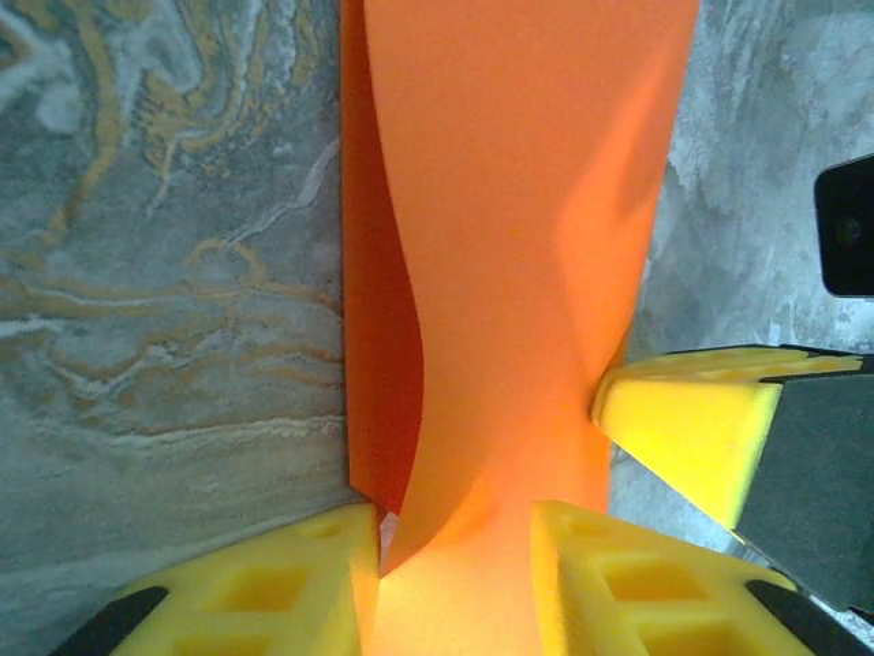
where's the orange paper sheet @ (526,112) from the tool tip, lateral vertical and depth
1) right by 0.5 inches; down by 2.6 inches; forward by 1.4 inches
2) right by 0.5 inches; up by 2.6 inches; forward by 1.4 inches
2
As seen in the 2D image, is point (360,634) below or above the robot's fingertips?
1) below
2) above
1
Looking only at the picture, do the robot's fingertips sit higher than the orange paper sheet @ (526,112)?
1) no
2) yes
1
